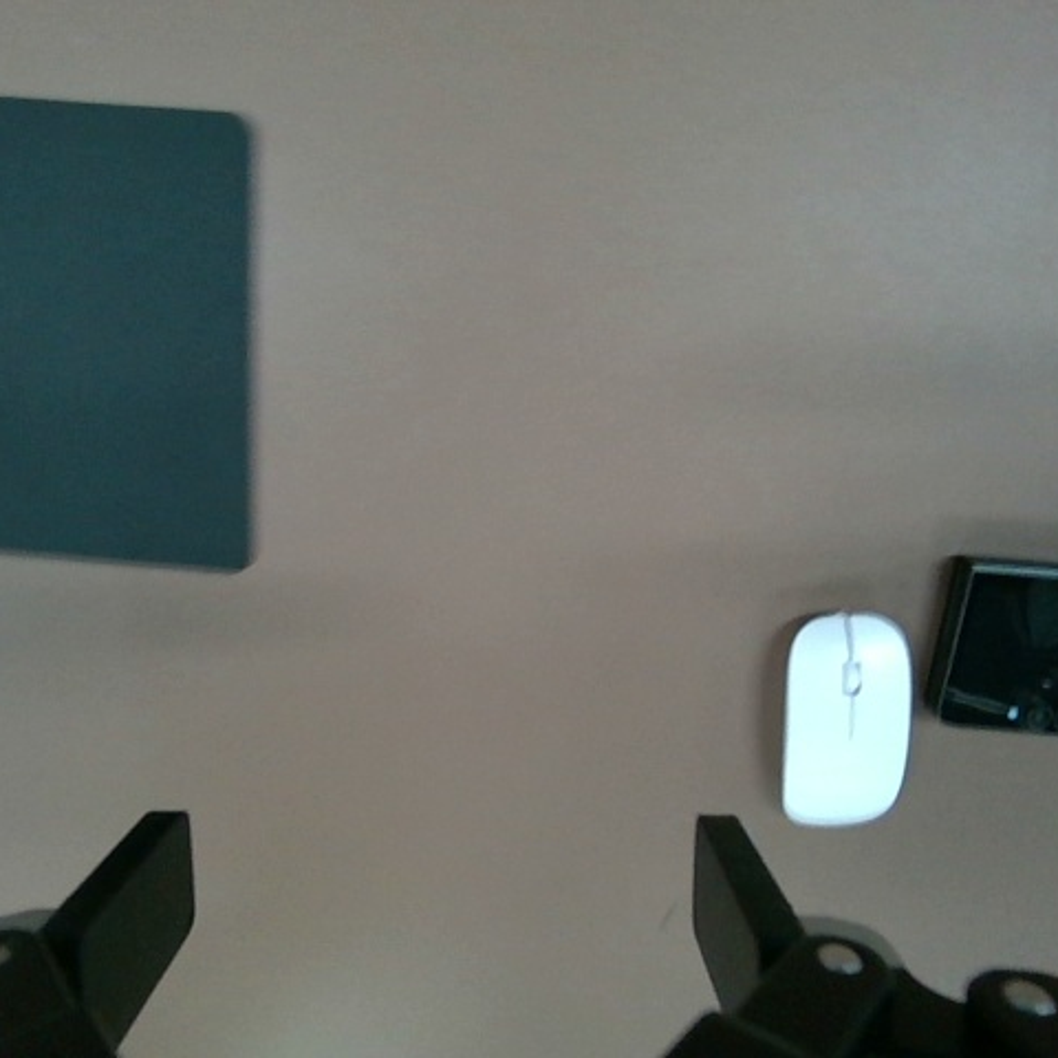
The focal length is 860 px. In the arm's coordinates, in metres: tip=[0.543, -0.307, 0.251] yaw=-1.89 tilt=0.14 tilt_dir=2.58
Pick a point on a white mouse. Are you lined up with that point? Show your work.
White mouse: pixel (849, 660)
Where the gripper would land: (492, 548)
Offset right in the picture ≈ 0.167 m
Offset up in the picture ≈ -0.051 m
Picture right, in the arm's axes = (cos(yaw), sin(yaw)) = (cos(-1.89), sin(-1.89)) = (-0.314, -0.949)
Picture up, in the arm's axes = (-sin(yaw), cos(yaw)) = (0.949, -0.314)
Move = offset right * picture right + offset up * picture up = 0.167 * (-0.314, -0.949) + (-0.051) * (0.949, -0.314) = (-0.101, -0.142) m
New position = tip + move = (0.543, -0.307) + (-0.101, -0.142) = (0.442, -0.449) m
Length of the move = sqrt((-0.101)^2 + (-0.142)^2) = 0.174 m
Lined up (within 0.02 m)? 0.174 >= 0.02, so no
